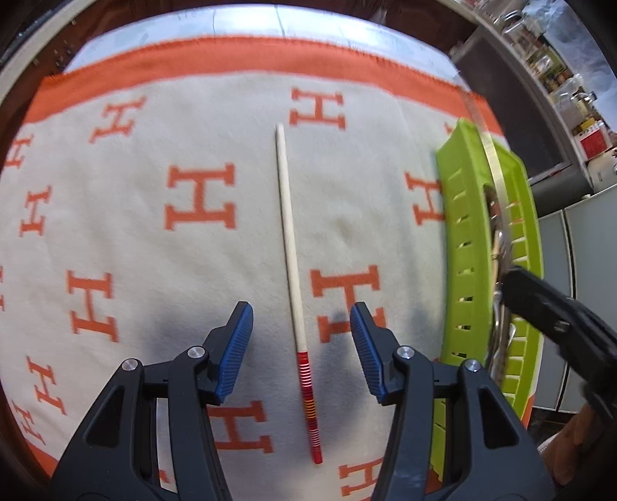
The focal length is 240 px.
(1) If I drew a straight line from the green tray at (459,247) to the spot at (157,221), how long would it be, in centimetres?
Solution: 21.4 centimetres
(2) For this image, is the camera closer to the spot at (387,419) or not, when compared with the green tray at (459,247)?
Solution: yes
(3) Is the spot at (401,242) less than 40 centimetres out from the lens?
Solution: yes
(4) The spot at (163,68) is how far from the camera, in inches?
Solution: 6.0 inches
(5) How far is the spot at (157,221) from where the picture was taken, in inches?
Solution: 5.0 inches
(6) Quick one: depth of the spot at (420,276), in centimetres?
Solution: 15.6 centimetres
